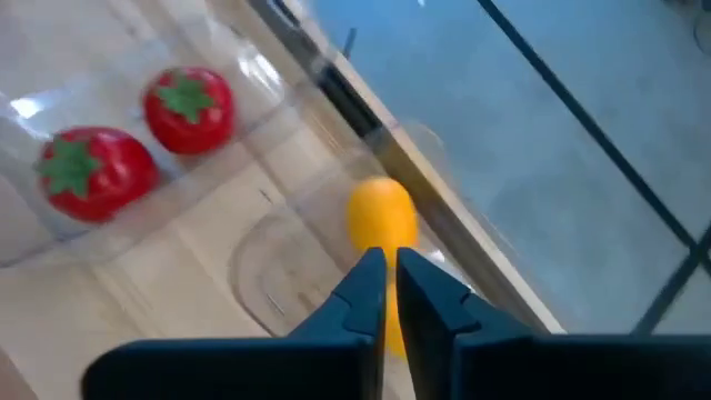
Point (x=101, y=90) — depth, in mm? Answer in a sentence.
From where the picture was taken, point (x=101, y=90) is about 306 mm away.
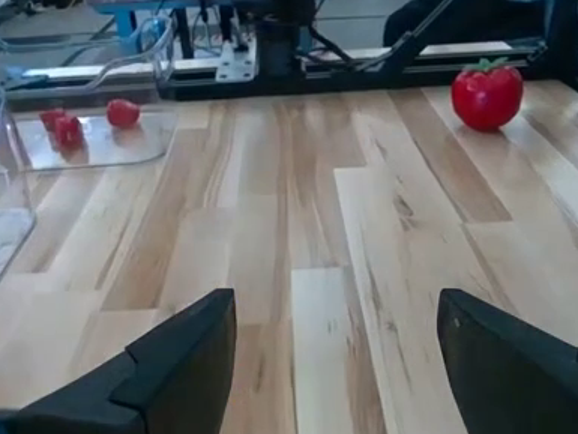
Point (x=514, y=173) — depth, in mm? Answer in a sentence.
From where the picture was taken, point (x=514, y=173) is about 423 mm away.
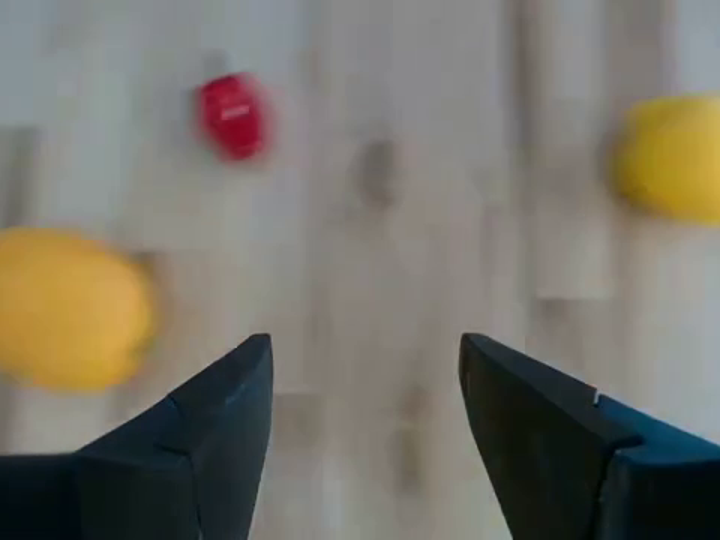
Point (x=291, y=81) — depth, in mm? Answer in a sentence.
From where the picture was taken, point (x=291, y=81) is about 225 mm away.
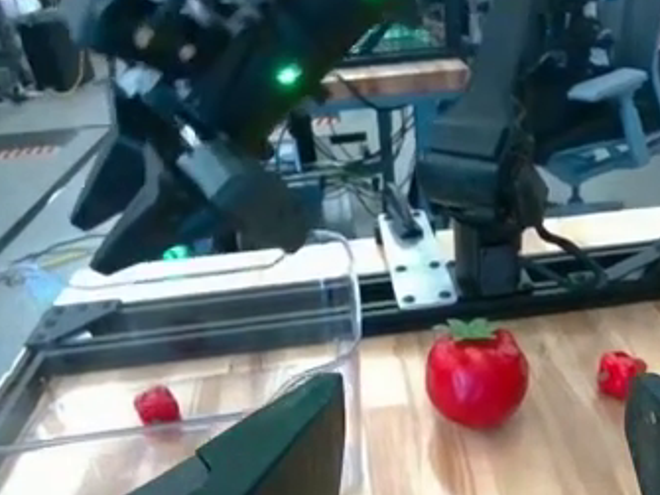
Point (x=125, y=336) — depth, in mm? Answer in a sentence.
From where the picture was taken, point (x=125, y=336) is about 544 mm away.
